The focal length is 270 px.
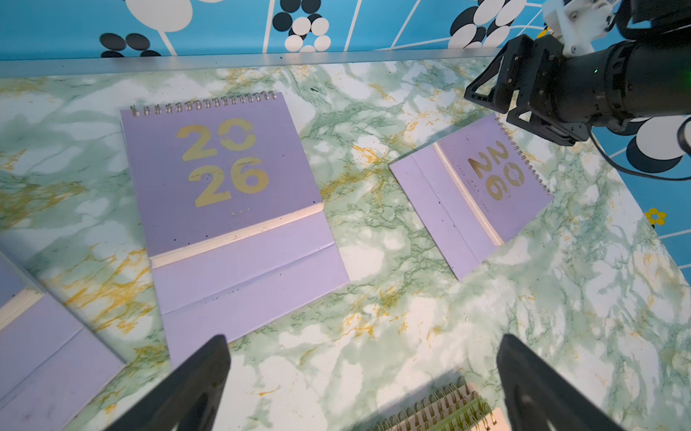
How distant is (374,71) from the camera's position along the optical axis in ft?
1.240

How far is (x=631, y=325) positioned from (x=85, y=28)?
2.401 ft

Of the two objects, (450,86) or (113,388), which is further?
(450,86)

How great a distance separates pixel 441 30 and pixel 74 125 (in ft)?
1.635

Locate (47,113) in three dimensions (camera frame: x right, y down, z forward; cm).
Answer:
(-26.1, -8.4, 24.8)

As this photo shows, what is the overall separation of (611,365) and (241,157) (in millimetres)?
499

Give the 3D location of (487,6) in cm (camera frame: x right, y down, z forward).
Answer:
(23.7, -33.0, 42.7)

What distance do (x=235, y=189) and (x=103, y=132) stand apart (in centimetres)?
12.8

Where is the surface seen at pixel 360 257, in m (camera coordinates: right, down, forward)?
(0.017, 0.040, 0.293)

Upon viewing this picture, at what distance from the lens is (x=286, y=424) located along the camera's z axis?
235 mm

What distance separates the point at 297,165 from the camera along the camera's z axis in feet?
0.935

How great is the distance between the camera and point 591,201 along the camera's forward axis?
434 millimetres

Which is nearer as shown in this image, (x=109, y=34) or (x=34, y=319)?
(x=34, y=319)

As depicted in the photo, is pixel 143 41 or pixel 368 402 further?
pixel 143 41

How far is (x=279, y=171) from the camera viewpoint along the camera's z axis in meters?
0.278

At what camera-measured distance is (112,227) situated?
0.239 metres

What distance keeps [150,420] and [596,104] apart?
1.044ft

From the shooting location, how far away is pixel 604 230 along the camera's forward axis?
0.421m

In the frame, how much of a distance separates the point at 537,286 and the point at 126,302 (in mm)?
434

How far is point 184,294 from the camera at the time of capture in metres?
0.236

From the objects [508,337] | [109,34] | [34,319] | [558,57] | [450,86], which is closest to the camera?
[508,337]

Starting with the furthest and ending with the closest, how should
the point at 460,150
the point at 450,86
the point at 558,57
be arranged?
1. the point at 450,86
2. the point at 460,150
3. the point at 558,57

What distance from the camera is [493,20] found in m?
0.462
